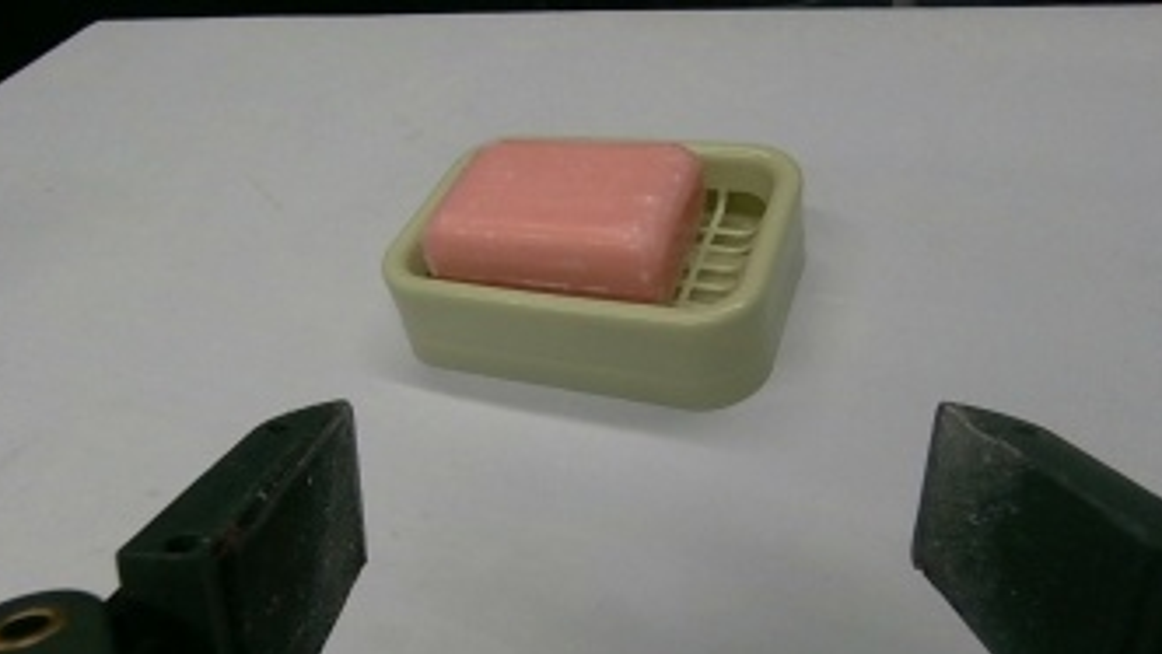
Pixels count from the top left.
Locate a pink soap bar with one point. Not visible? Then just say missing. 565,218
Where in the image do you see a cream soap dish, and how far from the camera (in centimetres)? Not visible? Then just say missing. 600,344, 21.5 cm
